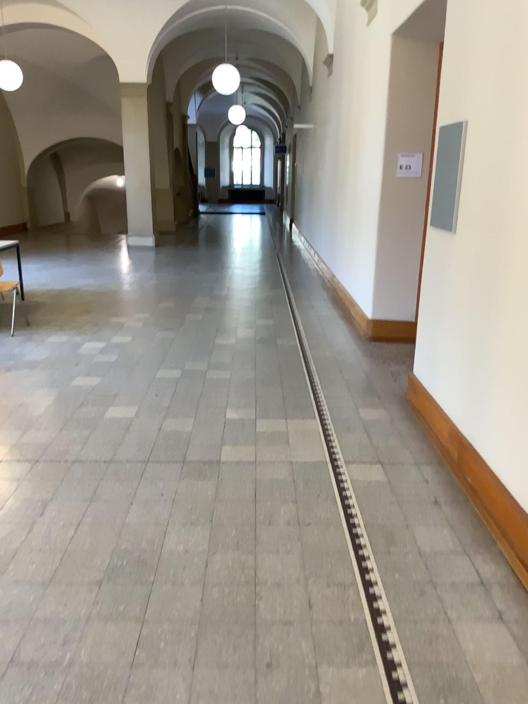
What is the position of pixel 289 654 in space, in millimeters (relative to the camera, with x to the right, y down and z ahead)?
(86, 1028, 1935)

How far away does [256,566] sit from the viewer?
2.40m

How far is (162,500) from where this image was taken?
9.37ft

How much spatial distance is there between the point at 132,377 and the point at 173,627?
8.72 feet

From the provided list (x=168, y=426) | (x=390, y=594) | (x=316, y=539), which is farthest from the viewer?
(x=168, y=426)

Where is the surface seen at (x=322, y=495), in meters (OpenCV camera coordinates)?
(0.30, 0.76, 2.93)

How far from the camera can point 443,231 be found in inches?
137

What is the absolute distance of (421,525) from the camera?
2.68 metres

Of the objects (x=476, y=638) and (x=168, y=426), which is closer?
(x=476, y=638)

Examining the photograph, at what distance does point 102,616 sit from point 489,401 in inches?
76.2

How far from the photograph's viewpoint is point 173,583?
229 centimetres

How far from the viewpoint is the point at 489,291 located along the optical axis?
2.80m

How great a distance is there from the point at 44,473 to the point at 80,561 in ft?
2.79

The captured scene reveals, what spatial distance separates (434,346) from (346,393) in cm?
82

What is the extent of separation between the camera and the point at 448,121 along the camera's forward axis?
134 inches

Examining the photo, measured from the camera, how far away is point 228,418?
3.83 m

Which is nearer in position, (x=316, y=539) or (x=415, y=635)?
(x=415, y=635)

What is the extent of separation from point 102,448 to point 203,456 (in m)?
0.61

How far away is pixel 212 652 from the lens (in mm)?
1940

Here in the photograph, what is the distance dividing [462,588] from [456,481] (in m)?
0.84

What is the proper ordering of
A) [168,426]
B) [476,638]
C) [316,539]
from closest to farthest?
[476,638]
[316,539]
[168,426]

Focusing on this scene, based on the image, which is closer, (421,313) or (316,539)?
(316,539)

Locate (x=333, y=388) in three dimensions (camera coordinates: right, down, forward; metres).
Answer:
(0.52, 0.32, 4.36)
